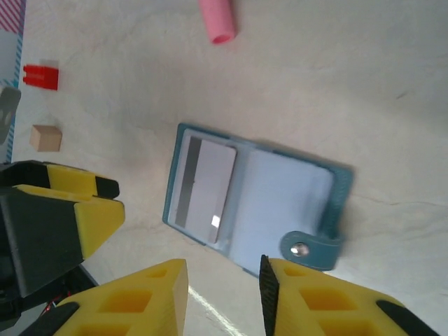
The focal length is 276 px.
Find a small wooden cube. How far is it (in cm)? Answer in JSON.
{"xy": [47, 138], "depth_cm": 39.6}
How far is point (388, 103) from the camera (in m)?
0.17
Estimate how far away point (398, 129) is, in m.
0.16
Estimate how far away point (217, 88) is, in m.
0.24
